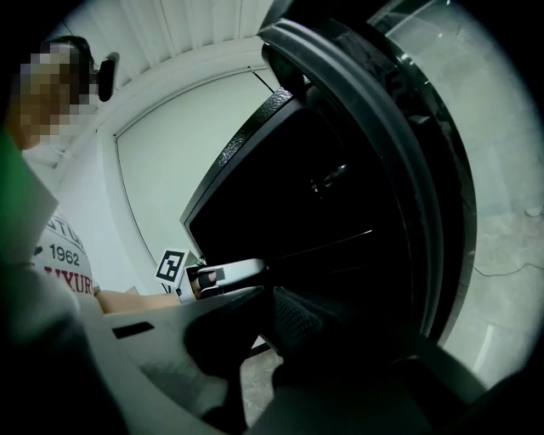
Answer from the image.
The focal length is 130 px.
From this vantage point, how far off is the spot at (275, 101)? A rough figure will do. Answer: About 9cm from the camera.
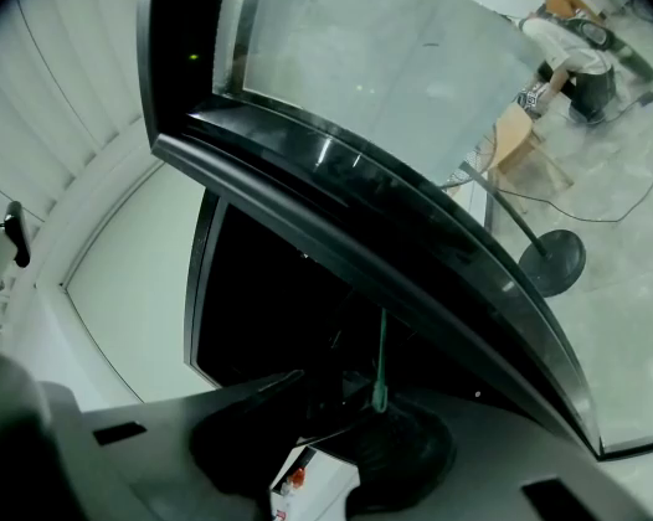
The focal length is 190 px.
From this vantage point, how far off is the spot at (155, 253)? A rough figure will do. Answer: About 93cm from the camera.
